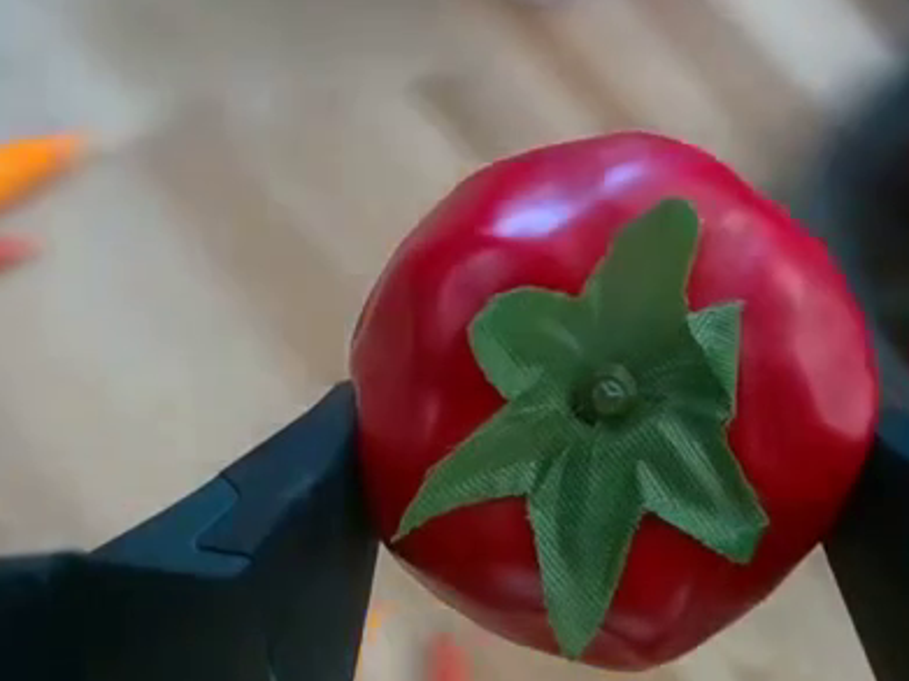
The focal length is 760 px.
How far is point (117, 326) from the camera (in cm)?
24.3
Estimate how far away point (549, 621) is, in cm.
7.6
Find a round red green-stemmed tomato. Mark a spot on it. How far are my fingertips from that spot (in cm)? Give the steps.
Where the fingertips would meet: at (616, 414), depth ≈ 10.9 cm
Round red green-stemmed tomato: at (614, 373), depth ≈ 7.5 cm
Forward = object depth − fingertip depth = 7.5 − 10.9 = -3.4 cm
Right of the fingertips ≈ -0.3 cm
Down from the fingertips ≈ -1.0 cm
Straight-line distance = √(forward² + right² + down²) = √((-3.4)² + (-0.3)² + (-1.0)²) = 3.6 cm
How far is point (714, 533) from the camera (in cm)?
7.5
